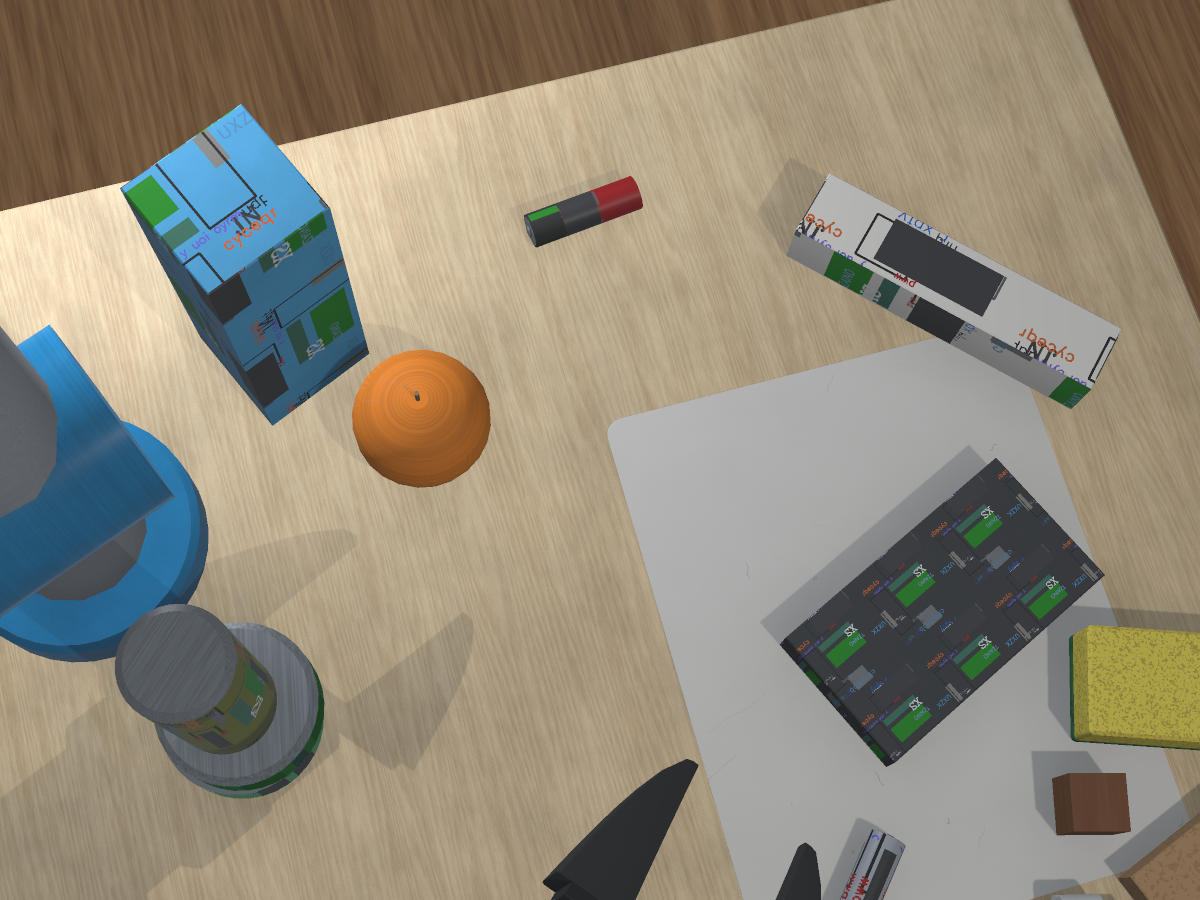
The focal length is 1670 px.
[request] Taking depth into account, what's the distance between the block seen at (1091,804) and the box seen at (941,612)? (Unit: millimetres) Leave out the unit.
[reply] 129
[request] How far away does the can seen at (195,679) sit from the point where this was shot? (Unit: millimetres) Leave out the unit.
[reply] 731
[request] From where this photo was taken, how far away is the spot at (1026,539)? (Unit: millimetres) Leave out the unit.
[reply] 950
